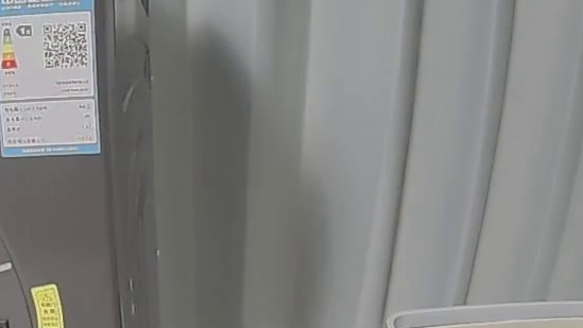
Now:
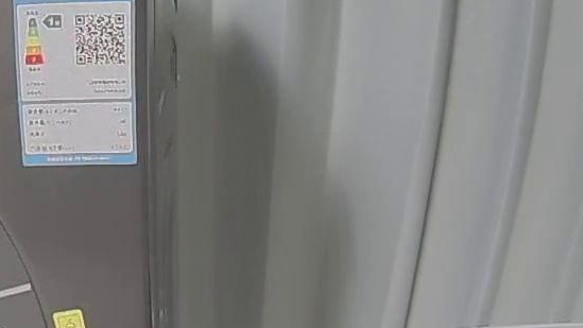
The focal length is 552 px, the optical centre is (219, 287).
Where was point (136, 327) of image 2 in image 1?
[105, 299]
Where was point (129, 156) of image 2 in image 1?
[93, 147]
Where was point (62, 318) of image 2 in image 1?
[39, 293]
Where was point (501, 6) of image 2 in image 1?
[465, 1]
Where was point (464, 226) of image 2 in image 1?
[436, 214]
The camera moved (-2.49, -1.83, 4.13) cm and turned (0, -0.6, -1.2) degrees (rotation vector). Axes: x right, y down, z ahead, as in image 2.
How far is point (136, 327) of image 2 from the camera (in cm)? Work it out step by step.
Match in image 1: (105, 299)
Lens distortion: small
With the camera's turn undone = (105, 299) rotated by (0, 0.6, 1.2) degrees = (111, 297)
Parallax in y = 297 - 327 = -30 px
Pixels from centre = 297 - 287 = 10 px
Depth = (focal length * move down - pixels from centre * move ahead) / parallax = (552 * (-1.83) - 10 * 4.13) / (-30) = (-1010.16 - 41.3) / (-30) = -1051.46 / (-30) = 35.0 cm
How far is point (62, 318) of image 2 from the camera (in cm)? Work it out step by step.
Match in image 1: (39, 293)
Lens distortion: small
With the camera's turn undone = (39, 293) rotated by (0, 0.6, 1.2) degrees = (45, 289)
Parallax in y = 289 - 318 = -29 px
Pixels from centre = 289 - 287 = 2 px
Depth = (focal length * move down - pixels from centre * move ahead) / parallax = (552 * (-1.83) - 2 * 4.13) / (-29) = (-1010.16 - 8.26) / (-29) = -1018.42 / (-29) = 35.1 cm
